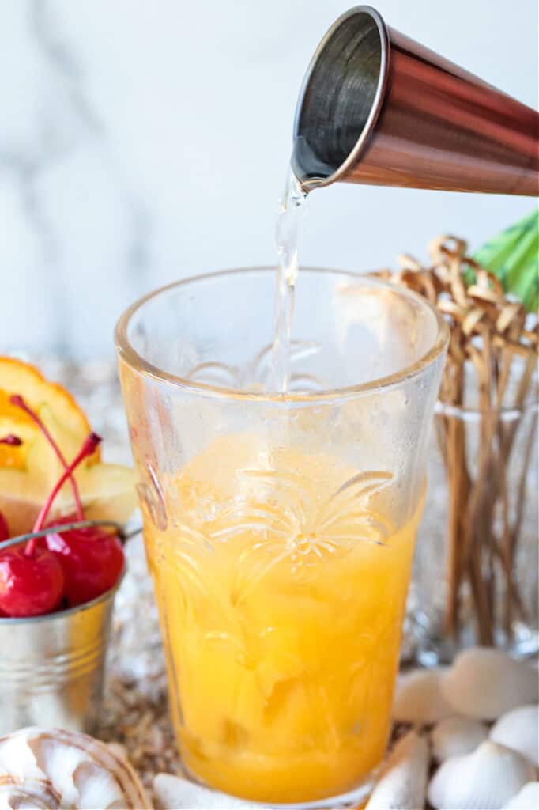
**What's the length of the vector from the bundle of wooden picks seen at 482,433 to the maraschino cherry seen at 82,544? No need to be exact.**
Close to 113 mm.

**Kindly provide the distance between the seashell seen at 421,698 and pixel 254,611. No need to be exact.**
~78 mm

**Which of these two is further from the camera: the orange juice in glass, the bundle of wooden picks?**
That would be the bundle of wooden picks.

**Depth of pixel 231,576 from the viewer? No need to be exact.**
Approximately 382 mm.

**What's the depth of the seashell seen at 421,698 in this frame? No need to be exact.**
It's roughly 441 mm from the lens.

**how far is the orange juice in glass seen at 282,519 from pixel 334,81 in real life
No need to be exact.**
Approximately 102 mm.

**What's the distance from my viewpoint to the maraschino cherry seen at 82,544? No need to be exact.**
I'd say 413 mm.

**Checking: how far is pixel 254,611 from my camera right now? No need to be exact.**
I'd say 384 mm.

